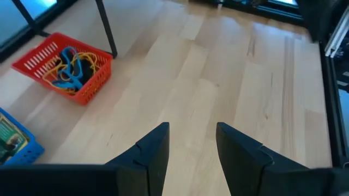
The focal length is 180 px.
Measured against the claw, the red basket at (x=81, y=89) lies left.
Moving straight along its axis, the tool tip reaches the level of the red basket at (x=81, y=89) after 0.20 m.
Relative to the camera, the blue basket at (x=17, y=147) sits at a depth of 0.27 m.
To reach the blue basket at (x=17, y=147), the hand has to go left.
